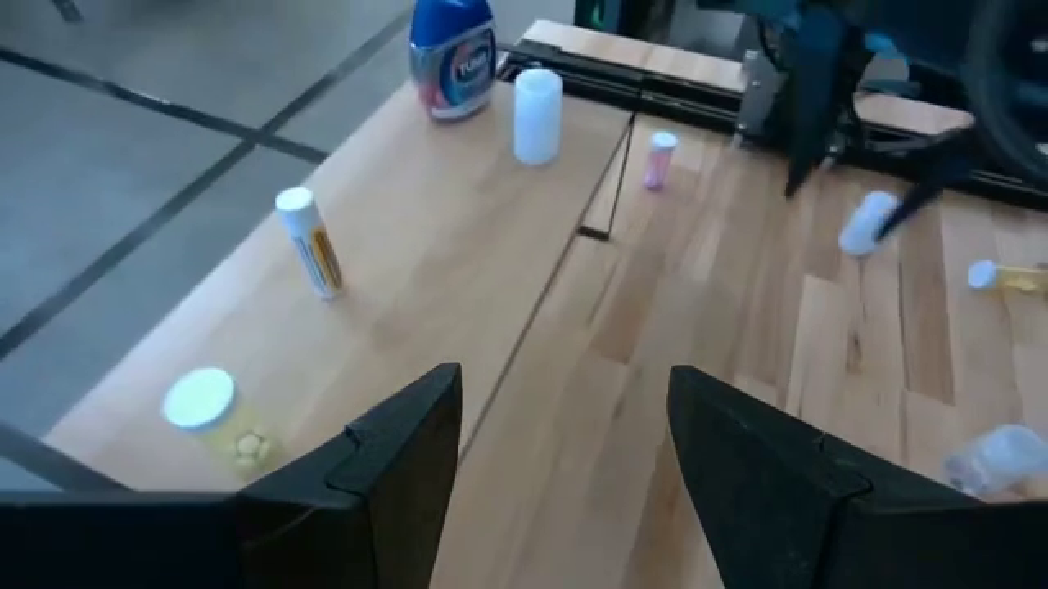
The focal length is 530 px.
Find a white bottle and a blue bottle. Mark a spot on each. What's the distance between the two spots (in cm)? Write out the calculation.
White bottle: pixel (537, 113), depth ≈ 36.2 cm
Blue bottle: pixel (451, 59), depth ≈ 38.6 cm
Difference in the image plane ≈ 7.9 cm
Depth difference = 38.6 - 36.2 = 2.4 cm
Distance = sqrt(difference in the image plane^2 + depth difference^2) = sqrt(7.9^2 + 2.4^2) = 8.3 cm
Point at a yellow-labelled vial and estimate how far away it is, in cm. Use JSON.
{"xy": [308, 242], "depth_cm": 27.9}
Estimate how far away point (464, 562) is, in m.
0.367
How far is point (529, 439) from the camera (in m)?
0.422
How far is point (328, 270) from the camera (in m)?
0.301
